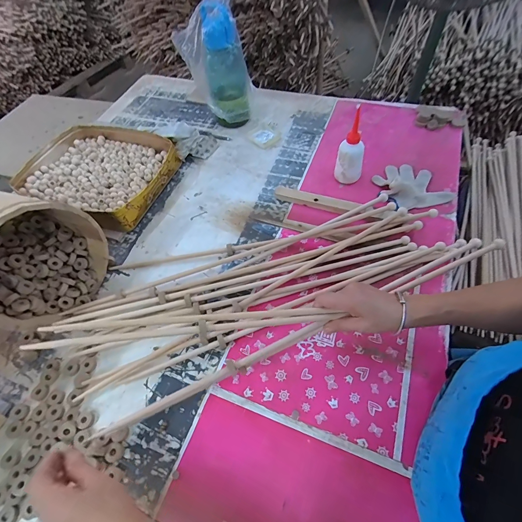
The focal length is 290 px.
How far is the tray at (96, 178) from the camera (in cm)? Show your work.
Opposite edges: (11, 186), (181, 161)
True size ~ 45.6 cm
Apparent size = sqrt((181 - 11)**2 + (186 - 161)**2) = 172 px
Distance = focal length * true size / apparent size = 290 * 45.6 / 172 = 76.9 cm
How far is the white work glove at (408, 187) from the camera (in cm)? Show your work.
Opposite edges: (371, 179), (455, 196)
True size ~ 20.1 cm
Apparent size = sqrt((455 - 371)**2 + (196 - 179)**2) = 86 px
Distance = focal length * true size / apparent size = 290 * 20.1 / 86 = 67.8 cm
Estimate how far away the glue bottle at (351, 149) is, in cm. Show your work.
Opposite edges: (360, 104), (344, 184)
True size ~ 18.9 cm
Apparent size = sqrt((360 - 344)**2 + (184 - 104)**2) = 82 px
Distance = focal length * true size / apparent size = 290 * 18.9 / 82 = 66.8 cm
